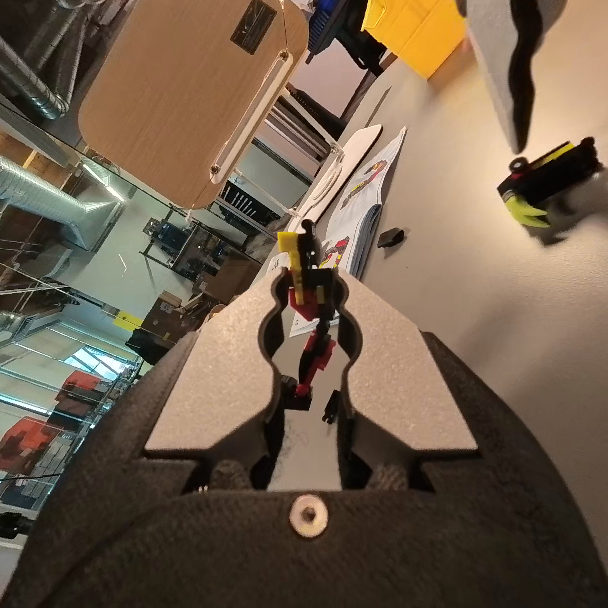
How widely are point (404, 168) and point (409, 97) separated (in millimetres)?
185

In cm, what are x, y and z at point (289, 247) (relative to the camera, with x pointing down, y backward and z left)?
(-2.5, -13.6, 0.6)

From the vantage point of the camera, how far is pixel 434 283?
0.191m

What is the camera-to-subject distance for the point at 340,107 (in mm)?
4803

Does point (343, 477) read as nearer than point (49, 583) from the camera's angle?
No

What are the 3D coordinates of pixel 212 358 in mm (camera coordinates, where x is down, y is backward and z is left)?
(15, -86, 24)

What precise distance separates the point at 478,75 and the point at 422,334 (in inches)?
12.58

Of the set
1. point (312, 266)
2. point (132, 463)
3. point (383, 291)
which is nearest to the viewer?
point (132, 463)

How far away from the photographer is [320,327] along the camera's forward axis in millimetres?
142

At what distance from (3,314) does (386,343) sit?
6.672m

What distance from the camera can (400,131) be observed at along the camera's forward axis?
377mm

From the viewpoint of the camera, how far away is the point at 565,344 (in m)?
0.113

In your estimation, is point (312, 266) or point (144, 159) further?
point (144, 159)

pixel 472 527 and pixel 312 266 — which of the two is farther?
pixel 312 266

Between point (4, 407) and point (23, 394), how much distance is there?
44.1 cm

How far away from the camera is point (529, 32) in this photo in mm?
122

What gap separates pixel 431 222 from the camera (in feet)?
0.747

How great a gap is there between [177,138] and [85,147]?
3.931 meters

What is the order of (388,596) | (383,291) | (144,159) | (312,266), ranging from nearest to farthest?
1. (388,596)
2. (312,266)
3. (383,291)
4. (144,159)

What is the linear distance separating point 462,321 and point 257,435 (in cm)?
13.0

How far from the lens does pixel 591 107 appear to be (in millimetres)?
157

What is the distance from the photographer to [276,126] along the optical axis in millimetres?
4383

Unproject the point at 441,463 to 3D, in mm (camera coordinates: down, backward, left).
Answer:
(31, -61, -28)
